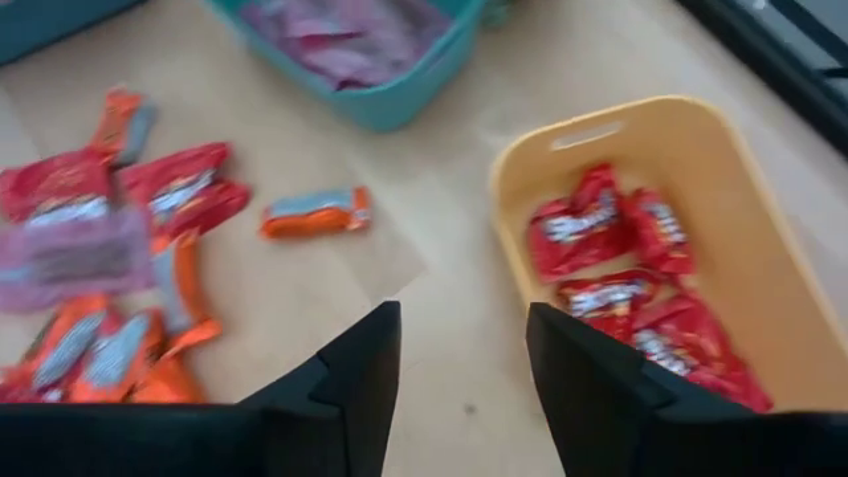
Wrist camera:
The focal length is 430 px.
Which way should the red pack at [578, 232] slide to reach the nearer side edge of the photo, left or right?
right
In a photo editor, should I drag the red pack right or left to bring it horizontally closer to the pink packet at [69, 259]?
left
